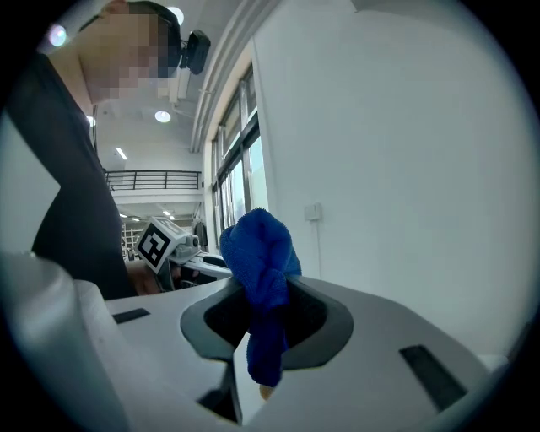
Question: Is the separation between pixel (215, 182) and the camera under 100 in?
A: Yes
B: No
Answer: B: No

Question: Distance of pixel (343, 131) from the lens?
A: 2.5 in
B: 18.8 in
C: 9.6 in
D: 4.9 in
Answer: B: 18.8 in

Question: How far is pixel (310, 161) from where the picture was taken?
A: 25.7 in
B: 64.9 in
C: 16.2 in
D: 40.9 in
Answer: A: 25.7 in

